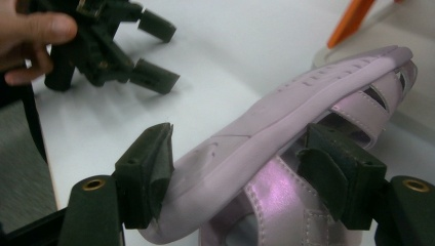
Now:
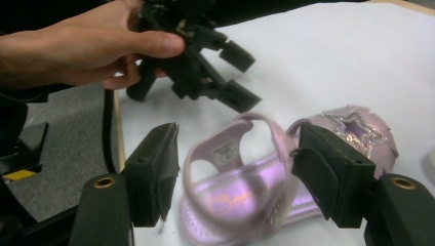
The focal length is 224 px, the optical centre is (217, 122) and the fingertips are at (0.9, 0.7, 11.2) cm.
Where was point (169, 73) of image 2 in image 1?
[72, 59]
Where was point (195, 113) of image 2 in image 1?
[120, 98]
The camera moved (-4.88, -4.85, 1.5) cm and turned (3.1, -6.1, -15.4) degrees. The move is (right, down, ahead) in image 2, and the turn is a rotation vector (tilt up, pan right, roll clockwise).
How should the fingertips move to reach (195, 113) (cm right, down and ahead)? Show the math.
Match in image 1: (120, 98)
Lens distortion: small
With the camera's turn undone = (120, 98) rotated by (-3.1, 6.1, 15.4) degrees = (155, 90)
Disparity in x = 155 - 195 = -40 px
Pixels from centre = 155 - 217 = -62 px
Depth = (focal length · move right - pixels from centre · move ahead) / disparity = (224 · (-4.88) - (-62) · 1.5) / (-40) = (-1093.12 - (-93)) / (-40) = -1000.12 / (-40) = 25.0 cm
Right of the camera = (x - centre x) · depth / focal length = (195 - 217) · 25.0 / 224 = -2.5 cm
Down from the camera = (y - centre y) · depth / focal length = (113 - 122) · 25.0 / 224 = -1.0 cm
Offset = (right, down, depth) - fingertips = (-2.5, -1.0, 25.0) - (0.9, 0.7, 11.2) = (-3.4, -1.7, 13.8) cm
Would closing now pinch that exact spot? no
